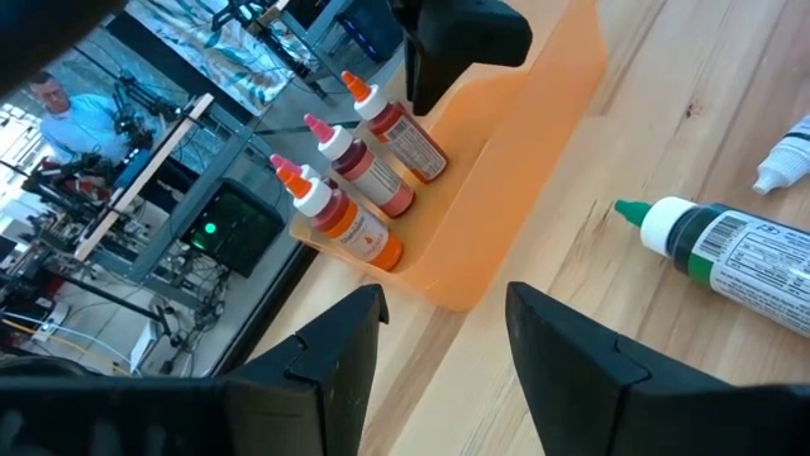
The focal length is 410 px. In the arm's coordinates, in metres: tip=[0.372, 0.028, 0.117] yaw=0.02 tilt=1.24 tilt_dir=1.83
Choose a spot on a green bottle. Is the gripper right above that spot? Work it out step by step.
Green bottle: at (743, 253)
Where the gripper would land: (597, 444)
Error right in the picture ≈ 0.083 m
Error up in the picture ≈ 0.040 m
Picture right, in the arm's axes = (cos(yaw), sin(yaw)) = (cos(0.02), sin(0.02)) = (1.000, 0.020)
Picture up, in the arm's axes = (-sin(yaw), cos(yaw)) = (-0.020, 1.000)
Move = error right × picture right + error up × picture up = 0.083 × (1.000, 0.020) + 0.040 × (-0.020, 1.000) = (0.082, 0.042) m
Goal = tip + move = (0.372, 0.028) + (0.082, 0.042) = (0.454, 0.070) m
Length of the move = √(0.082² + 0.042²) = 0.092 m
Lined up (within 0.02 m)? 0.092 ≥ 0.02, so no
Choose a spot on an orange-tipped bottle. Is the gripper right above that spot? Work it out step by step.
Orange-tipped bottle: at (342, 217)
Where the gripper would land: (597, 444)
Error right in the picture ≈ -0.113 m
Error up in the picture ≈ 0.163 m
Picture right, in the arm's axes = (cos(yaw), sin(yaw)) = (cos(0.02), sin(0.02)) = (1.000, 0.020)
Picture up, in the arm's axes = (-sin(yaw), cos(yaw)) = (-0.020, 1.000)
Move = error right × picture right + error up × picture up = -0.113 × (1.000, 0.020) + 0.163 × (-0.020, 1.000) = (-0.116, 0.161) m
Goal = tip + move = (0.372, 0.028) + (-0.116, 0.161) = (0.256, 0.189) m
Length of the move = √((-0.116)² + 0.161²) = 0.198 m
Lined up (within 0.02 m)? 0.198 ≥ 0.02, so no
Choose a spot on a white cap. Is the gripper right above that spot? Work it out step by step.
White cap: at (671, 208)
Where the gripper would land: (597, 444)
Error right in the picture ≈ 0.073 m
Error up in the picture ≈ 0.077 m
Picture right, in the arm's axes = (cos(yaw), sin(yaw)) = (cos(0.02), sin(0.02)) = (1.000, 0.020)
Picture up, in the arm's axes = (-sin(yaw), cos(yaw)) = (-0.020, 1.000)
Move = error right × picture right + error up × picture up = 0.073 × (1.000, 0.020) + 0.077 × (-0.020, 1.000) = (0.071, 0.078) m
Goal = tip + move = (0.372, 0.028) + (0.071, 0.078) = (0.443, 0.106) m
Length of the move = √(0.071² + 0.078²) = 0.105 m
Lined up (within 0.02 m)? 0.105 ≥ 0.02, so no
